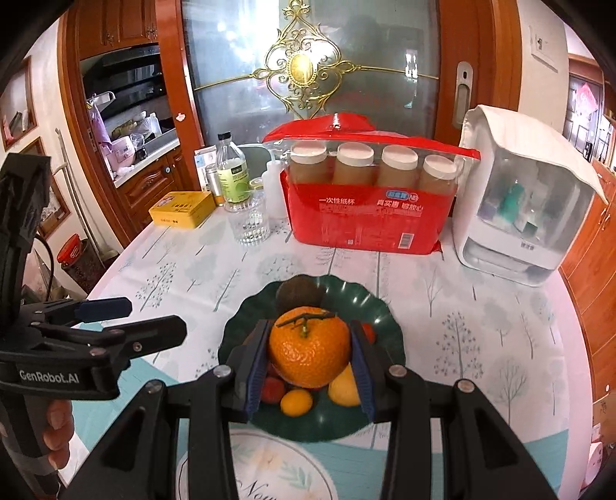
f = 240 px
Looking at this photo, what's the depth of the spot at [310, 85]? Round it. The spot at [310, 85] sits about 41 cm away.
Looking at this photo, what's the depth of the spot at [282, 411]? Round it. The spot at [282, 411] sits about 23 cm away.
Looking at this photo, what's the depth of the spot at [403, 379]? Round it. The spot at [403, 379] sits about 7 cm away.
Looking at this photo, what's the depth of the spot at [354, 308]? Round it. The spot at [354, 308] sits about 34 cm away.
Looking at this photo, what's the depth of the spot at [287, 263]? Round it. The spot at [287, 263] sits about 43 cm away.
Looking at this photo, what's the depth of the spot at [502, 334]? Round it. The spot at [502, 334] sits about 28 cm away.
